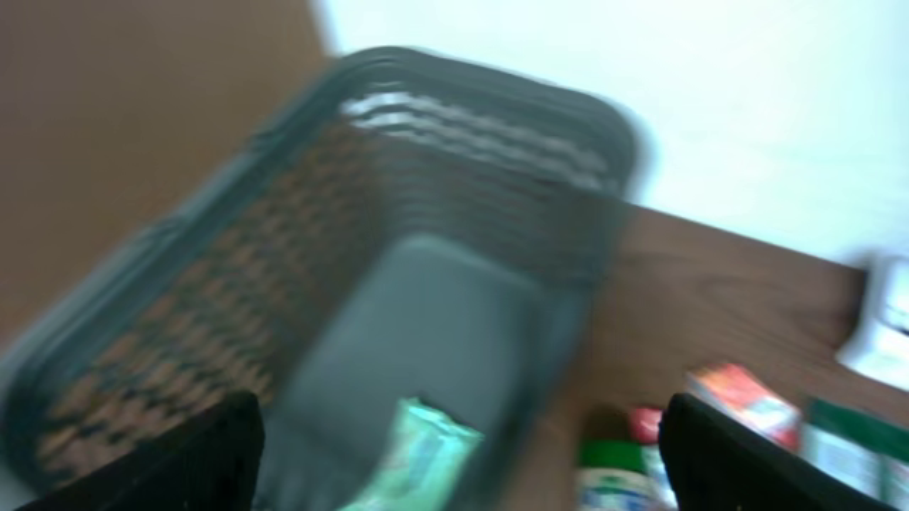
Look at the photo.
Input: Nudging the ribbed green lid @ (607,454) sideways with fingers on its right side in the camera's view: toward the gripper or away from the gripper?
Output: toward the gripper
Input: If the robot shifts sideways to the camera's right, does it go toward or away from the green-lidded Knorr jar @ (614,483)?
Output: toward
